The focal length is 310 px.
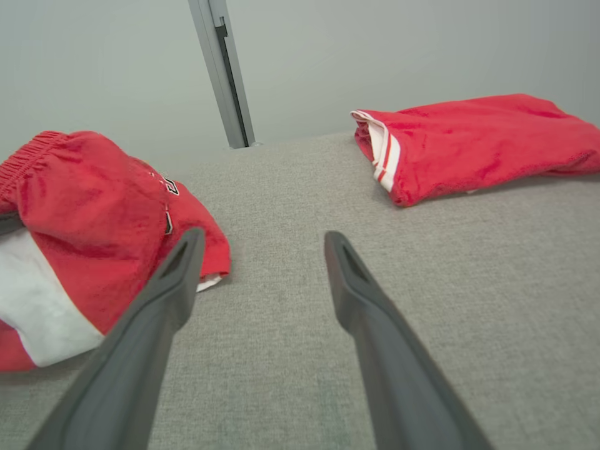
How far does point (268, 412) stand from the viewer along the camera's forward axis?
6.00 inches

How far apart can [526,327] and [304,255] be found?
134mm

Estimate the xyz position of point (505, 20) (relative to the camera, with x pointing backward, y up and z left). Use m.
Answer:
(-0.585, 0.380, -0.381)

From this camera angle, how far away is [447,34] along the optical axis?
597mm

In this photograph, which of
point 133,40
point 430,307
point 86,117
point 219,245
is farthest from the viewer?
point 86,117

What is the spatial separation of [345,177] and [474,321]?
0.171m

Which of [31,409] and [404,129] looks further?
[404,129]

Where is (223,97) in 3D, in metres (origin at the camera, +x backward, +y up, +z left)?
(-0.647, 0.279, 0.167)

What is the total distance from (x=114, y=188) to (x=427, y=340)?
0.660ft

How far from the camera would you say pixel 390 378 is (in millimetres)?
65

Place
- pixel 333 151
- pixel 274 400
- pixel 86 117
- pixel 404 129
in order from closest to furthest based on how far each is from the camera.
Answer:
pixel 274 400, pixel 404 129, pixel 333 151, pixel 86 117

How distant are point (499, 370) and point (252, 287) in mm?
144

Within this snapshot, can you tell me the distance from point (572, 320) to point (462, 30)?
612 millimetres

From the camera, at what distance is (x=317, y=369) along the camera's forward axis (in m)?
0.166

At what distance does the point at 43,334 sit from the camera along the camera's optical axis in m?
0.157

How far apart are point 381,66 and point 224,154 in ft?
1.353

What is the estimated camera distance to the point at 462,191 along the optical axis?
0.263 m

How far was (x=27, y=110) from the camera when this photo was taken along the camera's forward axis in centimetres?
62.7

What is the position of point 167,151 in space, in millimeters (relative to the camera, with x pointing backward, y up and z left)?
(-708, 179, 319)

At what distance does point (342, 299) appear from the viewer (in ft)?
0.286

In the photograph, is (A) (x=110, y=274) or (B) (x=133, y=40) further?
(B) (x=133, y=40)

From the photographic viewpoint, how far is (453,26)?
1.929 feet

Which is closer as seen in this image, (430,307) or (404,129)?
(430,307)
